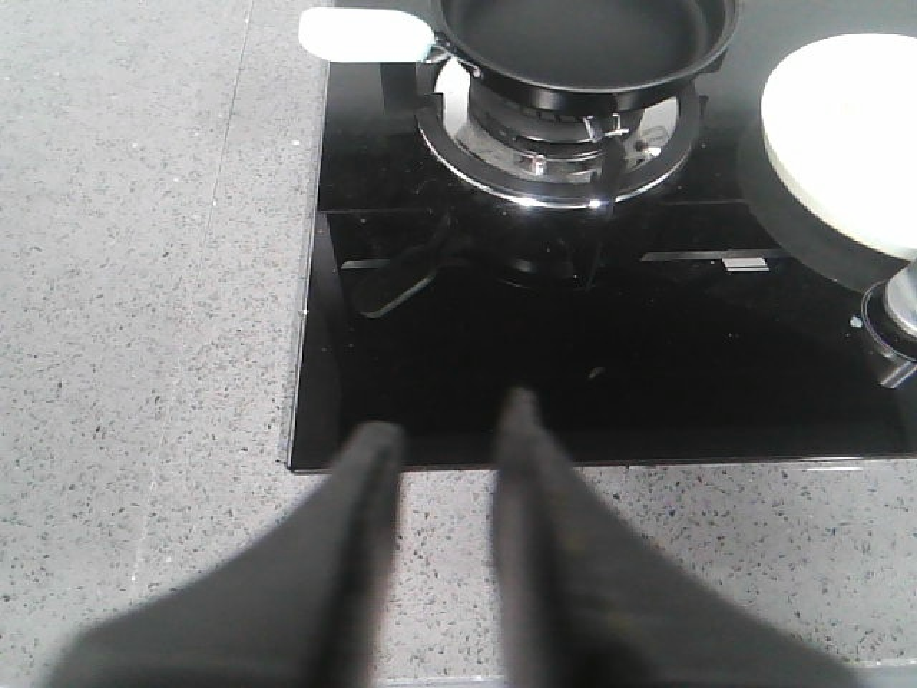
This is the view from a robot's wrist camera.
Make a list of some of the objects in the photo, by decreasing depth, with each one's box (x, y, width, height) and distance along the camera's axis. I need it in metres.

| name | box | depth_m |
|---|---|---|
| white plate | [761, 34, 156, 227] | 0.446 |
| black gas stove | [289, 0, 628, 472] | 0.394 |
| black frying pan | [434, 0, 304, 115] | 0.371 |

